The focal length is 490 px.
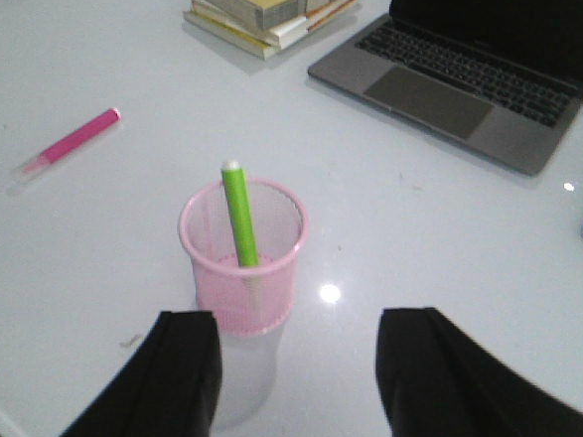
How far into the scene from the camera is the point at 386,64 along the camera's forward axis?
0.631m

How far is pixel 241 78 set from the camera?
23.99 inches

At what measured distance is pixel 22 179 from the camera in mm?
482

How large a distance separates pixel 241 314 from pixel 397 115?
0.332 m

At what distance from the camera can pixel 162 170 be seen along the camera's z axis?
50.1 cm

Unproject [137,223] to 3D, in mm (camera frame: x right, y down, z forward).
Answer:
(-143, 5, 455)

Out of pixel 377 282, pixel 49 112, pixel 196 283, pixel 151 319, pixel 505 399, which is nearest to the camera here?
pixel 505 399

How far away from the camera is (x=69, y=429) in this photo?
78 millimetres

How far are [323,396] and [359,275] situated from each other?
0.112m

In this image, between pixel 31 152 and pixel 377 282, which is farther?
pixel 31 152

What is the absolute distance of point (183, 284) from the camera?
16.38 inches

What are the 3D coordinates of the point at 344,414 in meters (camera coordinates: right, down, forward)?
(0.038, 0.142, 0.357)

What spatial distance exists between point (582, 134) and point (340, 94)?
28.4 cm

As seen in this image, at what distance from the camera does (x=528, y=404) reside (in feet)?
0.260

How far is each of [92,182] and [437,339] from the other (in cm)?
44.8

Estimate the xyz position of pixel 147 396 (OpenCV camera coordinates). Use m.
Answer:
(-0.025, 0.031, 0.086)

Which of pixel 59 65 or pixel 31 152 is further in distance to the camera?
pixel 59 65

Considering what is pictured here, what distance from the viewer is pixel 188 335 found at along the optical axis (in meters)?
0.103

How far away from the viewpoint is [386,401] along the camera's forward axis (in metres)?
0.109

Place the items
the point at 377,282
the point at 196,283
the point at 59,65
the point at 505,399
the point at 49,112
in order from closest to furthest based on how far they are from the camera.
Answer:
the point at 505,399, the point at 196,283, the point at 377,282, the point at 49,112, the point at 59,65

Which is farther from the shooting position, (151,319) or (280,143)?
(280,143)

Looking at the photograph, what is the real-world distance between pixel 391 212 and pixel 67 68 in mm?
432

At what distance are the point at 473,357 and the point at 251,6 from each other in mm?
589
